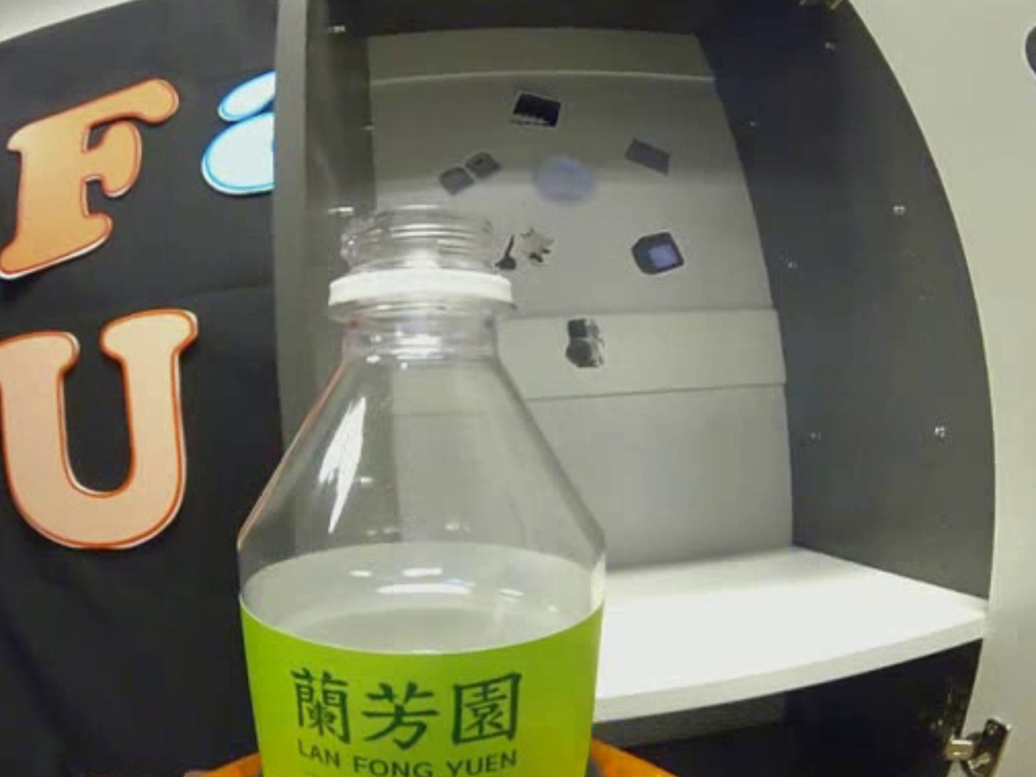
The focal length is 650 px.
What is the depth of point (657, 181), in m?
0.55
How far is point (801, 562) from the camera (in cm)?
45.0
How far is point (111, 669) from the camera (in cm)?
72.6
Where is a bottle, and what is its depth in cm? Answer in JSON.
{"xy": [421, 562], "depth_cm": 9.3}
